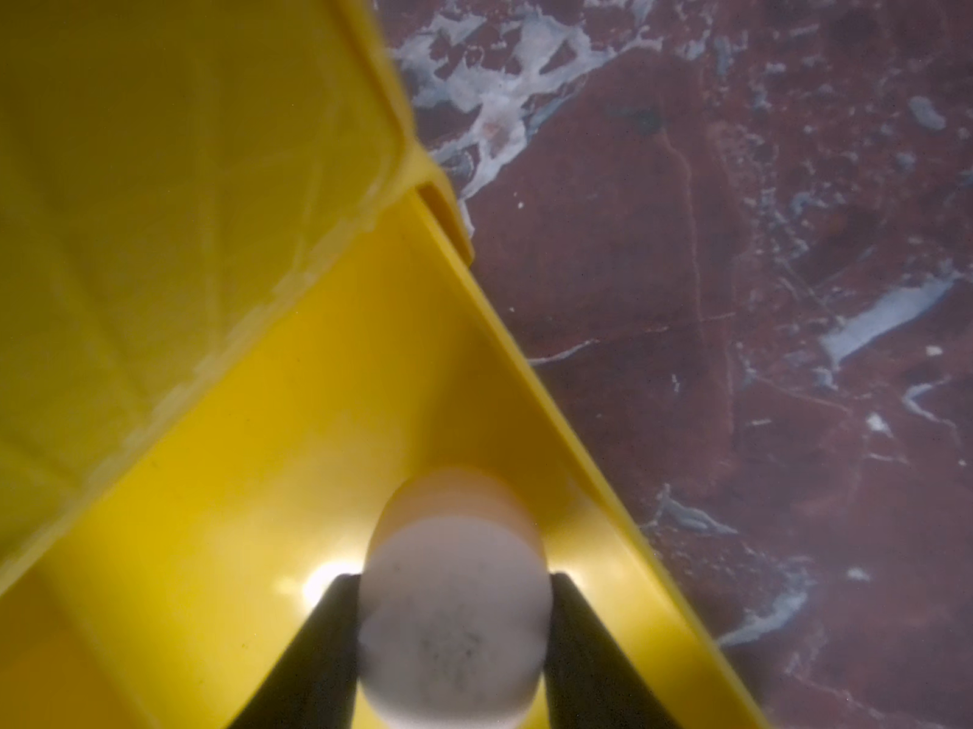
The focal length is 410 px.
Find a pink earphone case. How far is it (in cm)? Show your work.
Pixel: (453, 608)
Opposite edges: (358, 598), (552, 601)
Apparent size = sqrt((552 - 358)**2 + (601 - 598)**2) = 194 px
Real size ~ 4.0 cm
Depth = focal length * real size / apparent size = 410 * 4.0 / 194 = 8.5 cm
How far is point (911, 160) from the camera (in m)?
0.11
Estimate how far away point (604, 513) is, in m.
0.12
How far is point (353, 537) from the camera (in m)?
0.13
